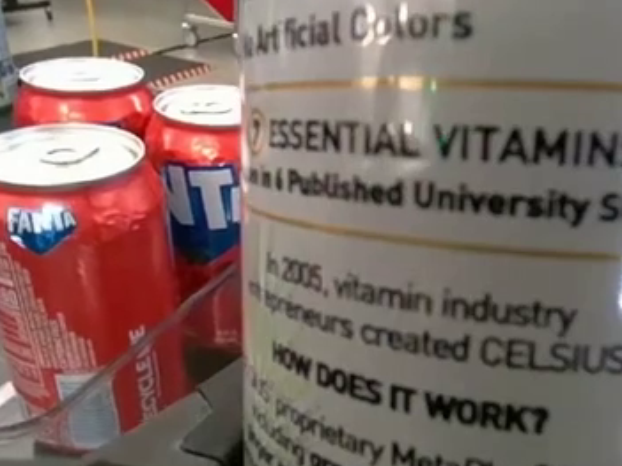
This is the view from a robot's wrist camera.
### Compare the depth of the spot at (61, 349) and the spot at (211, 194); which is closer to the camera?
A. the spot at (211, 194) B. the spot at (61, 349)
B. the spot at (61, 349)

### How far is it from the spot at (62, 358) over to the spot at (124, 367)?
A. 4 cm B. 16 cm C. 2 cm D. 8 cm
C. 2 cm

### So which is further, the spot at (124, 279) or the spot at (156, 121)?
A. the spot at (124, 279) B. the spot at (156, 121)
B. the spot at (156, 121)

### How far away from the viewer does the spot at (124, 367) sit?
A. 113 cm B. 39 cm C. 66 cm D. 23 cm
D. 23 cm

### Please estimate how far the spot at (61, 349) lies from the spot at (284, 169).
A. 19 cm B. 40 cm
A. 19 cm

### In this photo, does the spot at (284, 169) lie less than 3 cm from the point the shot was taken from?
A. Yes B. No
B. No

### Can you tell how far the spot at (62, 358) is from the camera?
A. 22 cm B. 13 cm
A. 22 cm

